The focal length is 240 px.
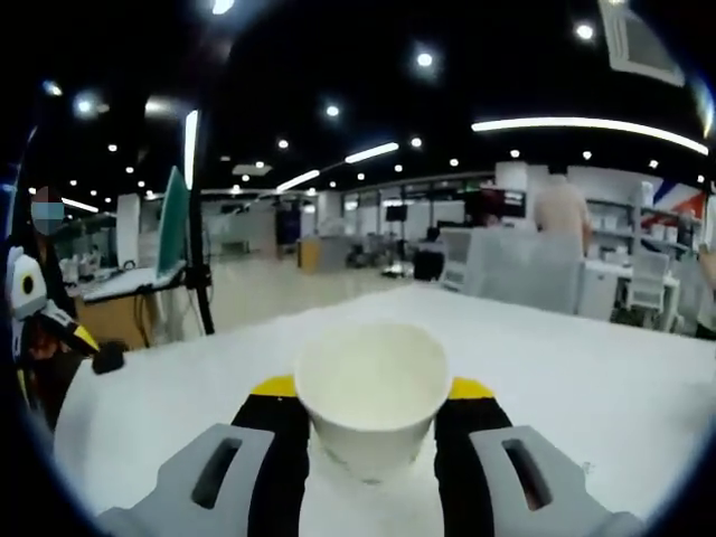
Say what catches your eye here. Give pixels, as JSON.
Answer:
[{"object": "cream paper cup", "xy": [371, 394]}]

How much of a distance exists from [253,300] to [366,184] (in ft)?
12.884

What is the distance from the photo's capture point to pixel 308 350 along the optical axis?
3.61 inches

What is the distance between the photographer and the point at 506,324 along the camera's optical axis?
54.9cm

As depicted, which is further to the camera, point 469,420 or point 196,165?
point 196,165

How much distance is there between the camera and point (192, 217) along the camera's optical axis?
0.505 m

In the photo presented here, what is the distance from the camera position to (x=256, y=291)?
3.792 meters

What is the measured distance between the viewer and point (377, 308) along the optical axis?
706 millimetres

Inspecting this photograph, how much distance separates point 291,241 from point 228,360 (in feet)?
19.074

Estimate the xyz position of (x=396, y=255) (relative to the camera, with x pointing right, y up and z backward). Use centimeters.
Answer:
(67.7, 40.0, -582.9)

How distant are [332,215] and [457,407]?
234.25 inches

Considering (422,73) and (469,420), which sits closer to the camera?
(469,420)

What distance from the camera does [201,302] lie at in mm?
556

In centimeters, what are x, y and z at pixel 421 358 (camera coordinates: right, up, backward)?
(2.2, -3.6, -9.3)

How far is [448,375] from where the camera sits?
3.15 inches

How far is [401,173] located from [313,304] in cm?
405.5

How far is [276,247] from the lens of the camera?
5886 mm

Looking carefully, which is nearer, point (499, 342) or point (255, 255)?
point (499, 342)
